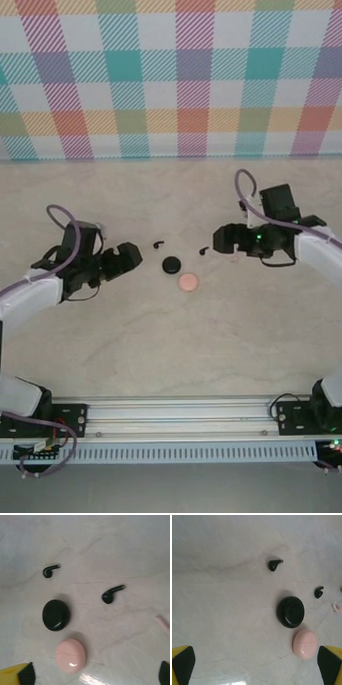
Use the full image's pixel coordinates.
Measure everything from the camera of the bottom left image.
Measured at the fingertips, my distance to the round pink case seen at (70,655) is 12.7 centimetres.
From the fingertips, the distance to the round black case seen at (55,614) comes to 15.2 centimetres.
